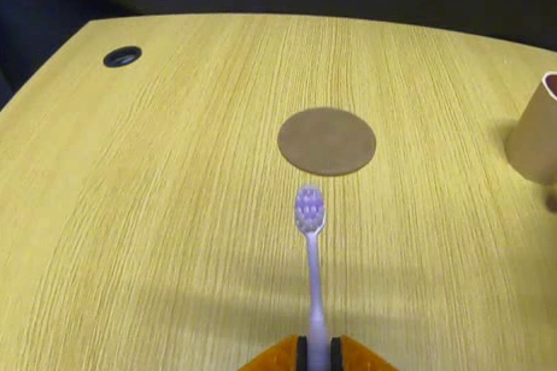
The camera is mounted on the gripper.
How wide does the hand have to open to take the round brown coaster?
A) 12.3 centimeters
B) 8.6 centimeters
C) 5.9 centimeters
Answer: B
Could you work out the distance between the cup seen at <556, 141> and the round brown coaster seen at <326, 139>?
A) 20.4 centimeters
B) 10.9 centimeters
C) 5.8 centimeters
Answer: A
